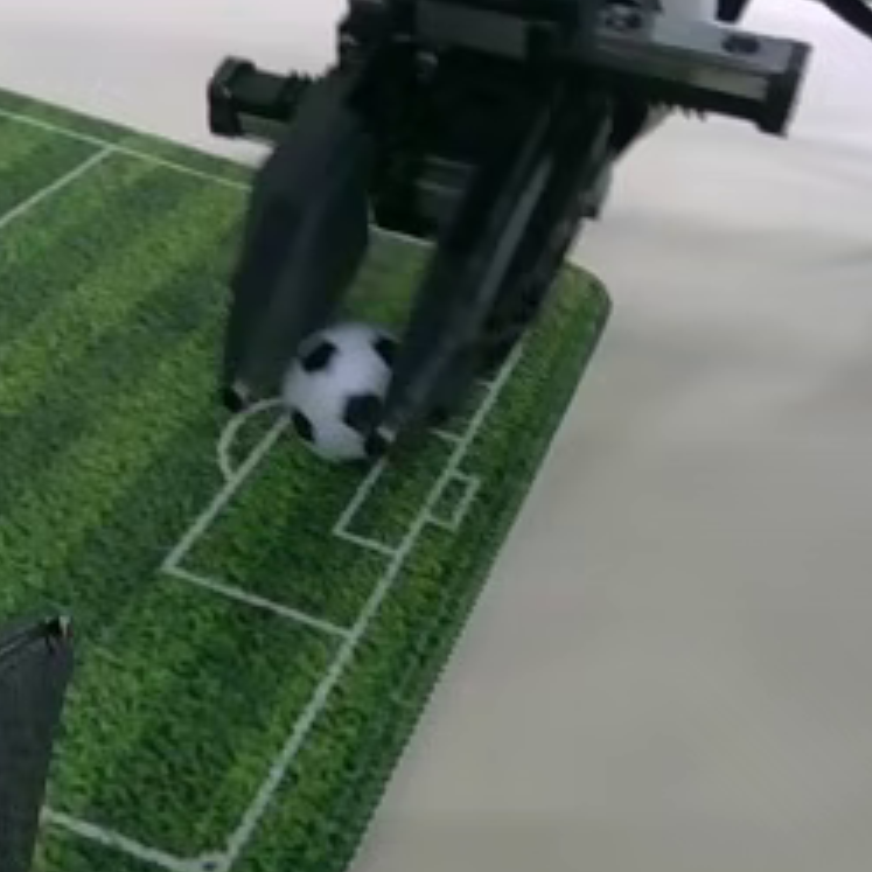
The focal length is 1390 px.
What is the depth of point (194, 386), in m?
0.232
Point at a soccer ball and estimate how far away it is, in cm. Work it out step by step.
Position in the image: (341, 372)
Edges: (318, 454), (349, 324)
Size in pixels = sqrt((349 - 318)^2 + (454 - 324)^2) = 134 px
True size ≈ 2.0 cm
Depth = focal length * true size / size in pixels = 1390 * 2.0 / 134 = 20.7 cm
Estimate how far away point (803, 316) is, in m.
0.298
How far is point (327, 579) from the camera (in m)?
0.199
